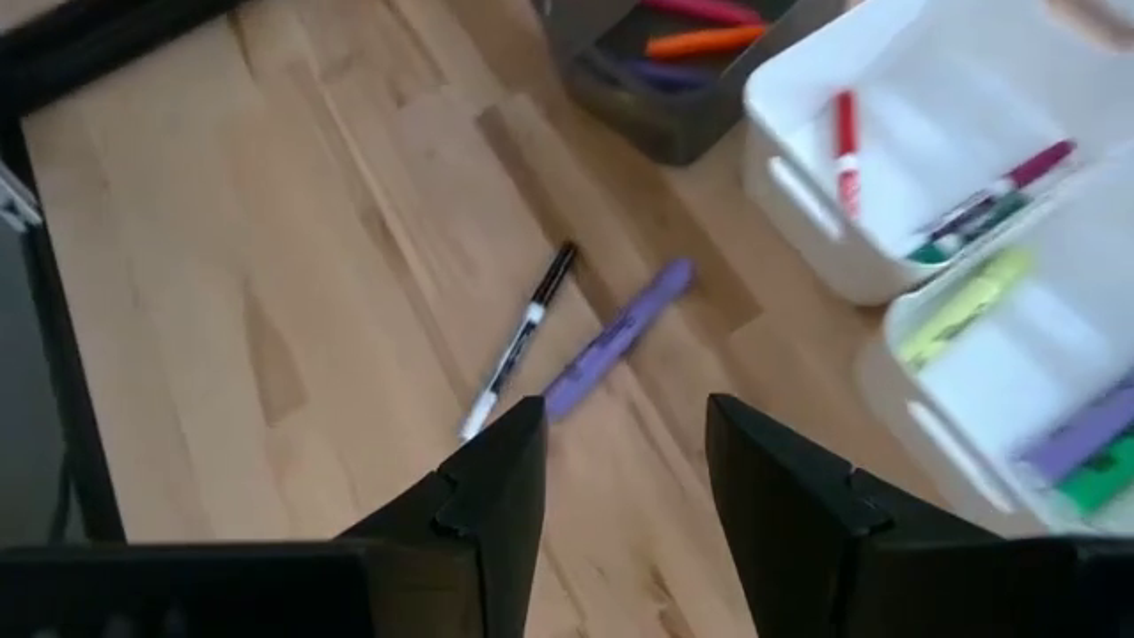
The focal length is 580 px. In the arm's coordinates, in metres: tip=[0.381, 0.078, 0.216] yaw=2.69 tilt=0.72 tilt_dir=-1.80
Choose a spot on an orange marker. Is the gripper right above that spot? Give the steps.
Orange marker: pixel (714, 41)
Where the gripper would land: (673, 488)
Offset right in the image ≈ 0.045 m
Offset up in the image ≈ 0.294 m
Image right, in the arm's axes = (cos(yaw), sin(yaw)) = (cos(2.69), sin(2.69)) = (-0.900, 0.436)
Image up, in the arm's axes = (-sin(yaw), cos(yaw)) = (-0.436, -0.900)
Move = offset right * image right + offset up * image up = 0.045 * (-0.900, 0.436) + 0.294 * (-0.436, -0.900) = (-0.169, -0.245) m
Target = tip + move = (0.381, 0.078) + (-0.169, -0.245) = (0.212, -0.167) m
Distance to move = sqrt((-0.169)^2 + (-0.245)^2) = 0.298 m
Lined up (within 0.02 m)? 0.298 >= 0.02, so no
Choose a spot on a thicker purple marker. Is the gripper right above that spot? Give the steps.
Thicker purple marker: pixel (605, 351)
Where the gripper would land: (673, 488)
Offset right in the image ≈ -0.034 m
Offset up in the image ≈ 0.076 m
Image right, in the arm's axes = (cos(yaw), sin(yaw)) = (cos(2.69), sin(2.69)) = (-0.900, 0.436)
Image up, in the arm's axes = (-sin(yaw), cos(yaw)) = (-0.436, -0.900)
Move = offset right * image right + offset up * image up = -0.034 * (-0.900, 0.436) + 0.076 * (-0.436, -0.900) = (-0.003, -0.083) m
Target = tip + move = (0.381, 0.078) + (-0.003, -0.083) = (0.378, -0.005) m
Distance to move = sqrt((-0.003)^2 + (-0.083)^2) = 0.083 m
Lined up (within 0.02 m)? 0.083 >= 0.02, so no
